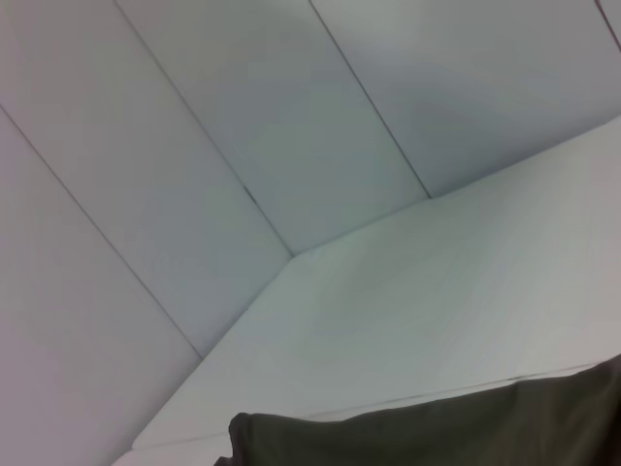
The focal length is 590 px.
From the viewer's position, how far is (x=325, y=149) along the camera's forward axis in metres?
1.313

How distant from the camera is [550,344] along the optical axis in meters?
0.558

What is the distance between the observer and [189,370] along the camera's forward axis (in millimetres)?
1207

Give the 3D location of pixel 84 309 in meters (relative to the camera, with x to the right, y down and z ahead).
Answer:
(-0.418, 0.134, 1.068)

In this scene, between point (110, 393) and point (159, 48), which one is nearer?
point (110, 393)

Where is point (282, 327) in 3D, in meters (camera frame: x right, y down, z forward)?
(-0.063, 0.171, 1.086)

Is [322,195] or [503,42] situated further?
[322,195]

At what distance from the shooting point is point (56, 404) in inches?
38.19

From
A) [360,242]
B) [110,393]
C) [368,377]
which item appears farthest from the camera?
[360,242]

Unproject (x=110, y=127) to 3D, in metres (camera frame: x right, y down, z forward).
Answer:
(-0.428, -0.223, 1.227)

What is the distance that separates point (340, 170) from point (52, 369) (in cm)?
70.1

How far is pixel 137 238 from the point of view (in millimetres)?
1206

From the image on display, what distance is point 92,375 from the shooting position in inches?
40.75

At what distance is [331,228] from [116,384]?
23.62 inches

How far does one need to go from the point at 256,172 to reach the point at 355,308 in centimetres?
58.1

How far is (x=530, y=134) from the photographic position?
3.641ft

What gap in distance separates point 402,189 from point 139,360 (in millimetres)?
642

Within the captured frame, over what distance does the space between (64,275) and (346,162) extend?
2.032 feet

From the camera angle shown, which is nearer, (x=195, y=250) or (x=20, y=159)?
(x=20, y=159)

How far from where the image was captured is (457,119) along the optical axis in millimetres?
1154

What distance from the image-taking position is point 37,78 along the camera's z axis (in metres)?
1.138

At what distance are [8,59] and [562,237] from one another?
39.74 inches

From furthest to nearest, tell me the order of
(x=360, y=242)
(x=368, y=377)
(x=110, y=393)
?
(x=360, y=242) > (x=110, y=393) > (x=368, y=377)
